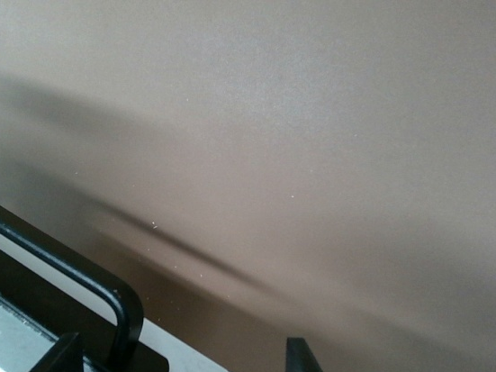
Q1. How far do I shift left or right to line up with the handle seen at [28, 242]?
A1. 2.8 inches left or so.

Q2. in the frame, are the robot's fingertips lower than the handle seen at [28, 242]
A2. Yes.

